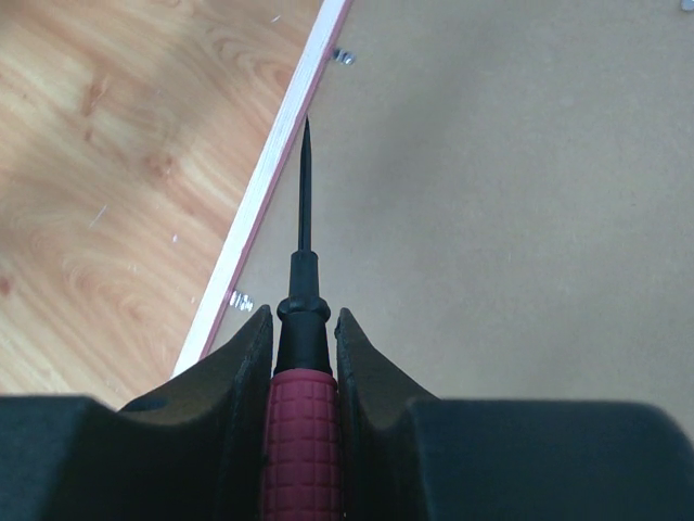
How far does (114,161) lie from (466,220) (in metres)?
0.267

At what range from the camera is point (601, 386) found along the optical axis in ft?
0.870

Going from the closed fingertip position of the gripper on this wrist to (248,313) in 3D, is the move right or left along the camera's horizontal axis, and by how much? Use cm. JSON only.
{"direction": "left", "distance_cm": 5.3}

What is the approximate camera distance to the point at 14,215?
0.369 meters

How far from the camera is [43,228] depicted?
362 millimetres

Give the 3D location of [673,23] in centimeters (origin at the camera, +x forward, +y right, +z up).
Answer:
(27.0, 18.5, 13.4)

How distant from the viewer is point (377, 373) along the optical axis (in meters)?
0.092

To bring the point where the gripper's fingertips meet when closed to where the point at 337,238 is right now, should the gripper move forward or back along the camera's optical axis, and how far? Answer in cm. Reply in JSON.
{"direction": "forward", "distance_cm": 15.3}

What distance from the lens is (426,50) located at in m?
0.298

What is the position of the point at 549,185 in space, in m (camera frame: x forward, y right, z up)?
(0.277, 0.118, 0.044)

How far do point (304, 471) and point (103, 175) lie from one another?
331mm

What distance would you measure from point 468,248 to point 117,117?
11.09 inches

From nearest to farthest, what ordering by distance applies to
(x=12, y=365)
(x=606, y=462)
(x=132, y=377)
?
(x=606, y=462), (x=132, y=377), (x=12, y=365)

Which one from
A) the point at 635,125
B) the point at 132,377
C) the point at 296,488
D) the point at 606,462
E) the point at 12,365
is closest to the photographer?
the point at 606,462

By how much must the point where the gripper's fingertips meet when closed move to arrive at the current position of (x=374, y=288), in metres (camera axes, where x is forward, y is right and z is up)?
(0.146, 0.030, 0.001)

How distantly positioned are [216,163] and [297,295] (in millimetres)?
232

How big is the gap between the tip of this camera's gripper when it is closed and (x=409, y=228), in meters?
0.158

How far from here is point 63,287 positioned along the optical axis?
35.5 cm

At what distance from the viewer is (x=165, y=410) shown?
0.070 m

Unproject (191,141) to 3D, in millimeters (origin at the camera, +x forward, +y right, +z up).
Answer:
(340, -115, 88)

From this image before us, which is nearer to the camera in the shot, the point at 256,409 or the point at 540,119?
the point at 256,409

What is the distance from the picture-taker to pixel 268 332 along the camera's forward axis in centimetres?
12.4

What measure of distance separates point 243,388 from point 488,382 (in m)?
0.219

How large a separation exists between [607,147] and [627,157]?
0.012m

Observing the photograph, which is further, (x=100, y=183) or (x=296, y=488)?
(x=100, y=183)

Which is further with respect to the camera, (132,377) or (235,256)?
(132,377)

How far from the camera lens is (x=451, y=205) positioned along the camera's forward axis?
288 mm
